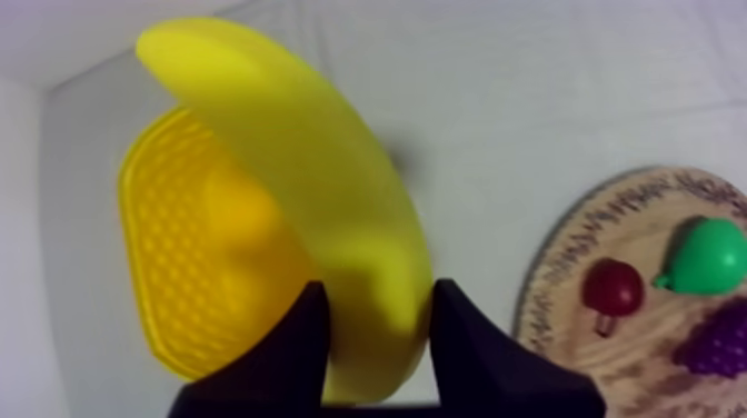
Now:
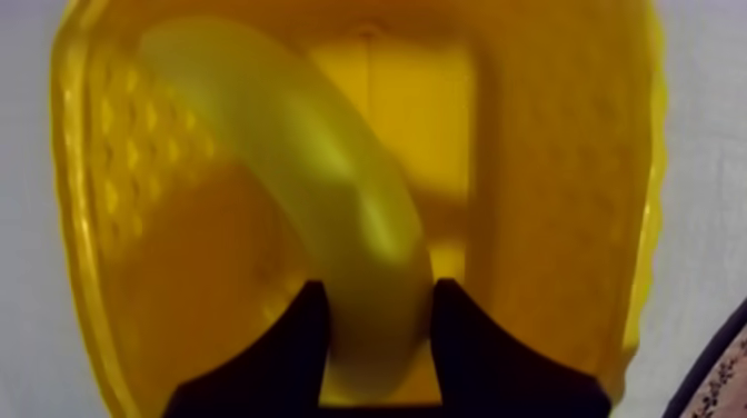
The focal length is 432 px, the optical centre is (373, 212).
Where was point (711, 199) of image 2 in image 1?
[479, 192]
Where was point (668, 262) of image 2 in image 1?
[458, 239]
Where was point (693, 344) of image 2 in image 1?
[507, 291]
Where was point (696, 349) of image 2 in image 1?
[512, 294]
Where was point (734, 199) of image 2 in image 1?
[499, 187]
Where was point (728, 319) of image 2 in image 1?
[532, 268]
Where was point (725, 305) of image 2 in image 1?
[523, 258]
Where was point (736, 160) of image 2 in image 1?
[492, 163]
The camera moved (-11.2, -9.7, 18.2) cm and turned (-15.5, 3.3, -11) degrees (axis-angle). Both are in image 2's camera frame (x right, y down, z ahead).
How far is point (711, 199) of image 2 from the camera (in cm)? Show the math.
Match in image 1: (479, 192)
Lens distortion: too large to triangulate
Depth ≈ 19.5 cm
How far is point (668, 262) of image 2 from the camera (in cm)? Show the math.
Match in image 1: (458, 239)
Lens distortion: too large to triangulate
Depth ≈ 20.6 cm
